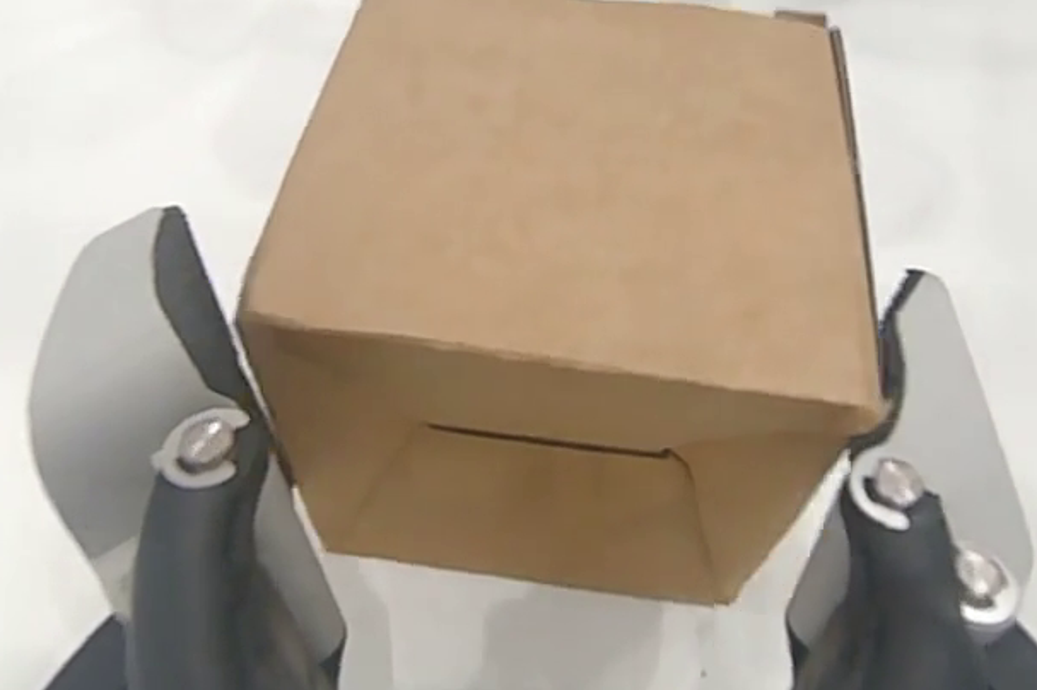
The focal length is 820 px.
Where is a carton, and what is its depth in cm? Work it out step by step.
Location: (569, 210)
Endpoints: (258, 242), (877, 329)
Size in the image = sqrt((877 - 258)^2 + (329 - 242)^2) = 625 px
True size: about 7.6 cm
Distance from the camera = focal length * true size / size in the image = 820 * 7.6 / 625 = 10.0 cm
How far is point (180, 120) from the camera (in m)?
0.22
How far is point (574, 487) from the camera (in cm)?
11.9
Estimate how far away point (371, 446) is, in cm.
11.5
